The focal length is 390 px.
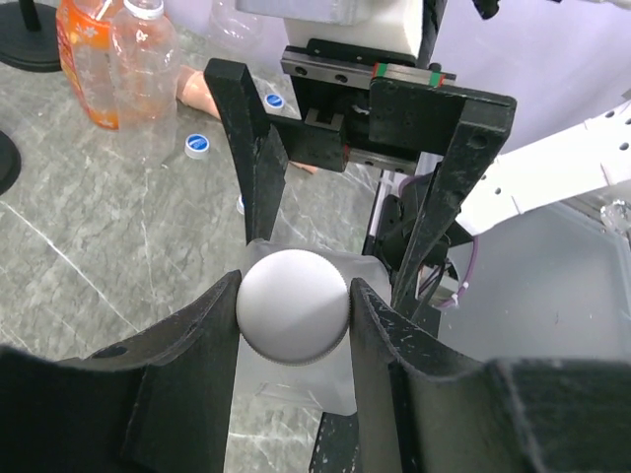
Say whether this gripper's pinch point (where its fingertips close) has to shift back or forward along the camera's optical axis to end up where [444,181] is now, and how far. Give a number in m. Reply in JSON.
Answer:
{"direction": "forward", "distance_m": 0.031}

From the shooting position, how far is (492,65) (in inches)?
22.46

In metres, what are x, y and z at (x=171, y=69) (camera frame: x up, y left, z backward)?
(0.163, 0.138, -0.369)

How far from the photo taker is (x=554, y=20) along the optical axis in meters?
0.502

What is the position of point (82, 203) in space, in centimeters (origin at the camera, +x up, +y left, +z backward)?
(3.9, 25.8, -42.5)

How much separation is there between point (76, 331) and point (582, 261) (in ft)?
2.544

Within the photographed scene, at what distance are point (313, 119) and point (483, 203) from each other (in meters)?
0.238

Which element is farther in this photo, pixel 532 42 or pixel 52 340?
pixel 532 42

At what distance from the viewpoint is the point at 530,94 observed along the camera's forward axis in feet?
1.934

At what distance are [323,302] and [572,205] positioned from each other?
31.80 inches

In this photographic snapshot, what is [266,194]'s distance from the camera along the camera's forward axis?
0.230 m

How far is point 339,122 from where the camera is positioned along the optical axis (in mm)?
213

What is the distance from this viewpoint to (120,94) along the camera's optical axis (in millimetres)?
382

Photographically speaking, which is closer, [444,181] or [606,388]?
[606,388]

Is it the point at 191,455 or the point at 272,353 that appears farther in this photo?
the point at 272,353

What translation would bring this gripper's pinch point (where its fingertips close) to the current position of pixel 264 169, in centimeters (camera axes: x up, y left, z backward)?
(5.7, 2.2, -6.9)

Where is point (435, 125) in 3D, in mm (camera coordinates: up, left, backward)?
(52, -56, -177)

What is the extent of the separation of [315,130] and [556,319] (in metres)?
0.563

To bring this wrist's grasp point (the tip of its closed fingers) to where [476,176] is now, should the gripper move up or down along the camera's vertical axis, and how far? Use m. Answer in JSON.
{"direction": "up", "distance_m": 0.046}

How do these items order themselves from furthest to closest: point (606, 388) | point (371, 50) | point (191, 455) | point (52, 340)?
1. point (52, 340)
2. point (371, 50)
3. point (191, 455)
4. point (606, 388)

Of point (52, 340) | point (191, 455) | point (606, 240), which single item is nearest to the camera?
point (191, 455)

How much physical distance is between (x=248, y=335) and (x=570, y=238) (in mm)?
759

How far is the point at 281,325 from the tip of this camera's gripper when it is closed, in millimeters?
25

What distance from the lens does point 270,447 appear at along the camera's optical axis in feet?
1.242

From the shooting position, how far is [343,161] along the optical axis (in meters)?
0.240

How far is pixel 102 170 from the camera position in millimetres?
450

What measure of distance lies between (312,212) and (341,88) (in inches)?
13.22
